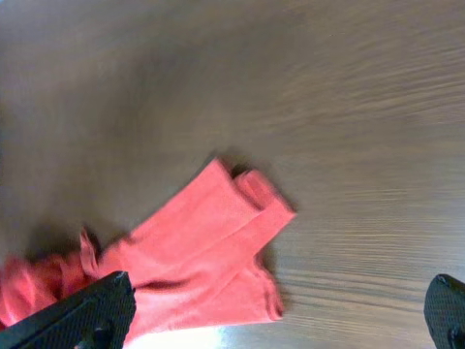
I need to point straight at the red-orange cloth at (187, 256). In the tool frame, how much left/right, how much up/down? 107 millimetres left and 163 millimetres down
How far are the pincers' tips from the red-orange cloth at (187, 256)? approx. 289 millimetres
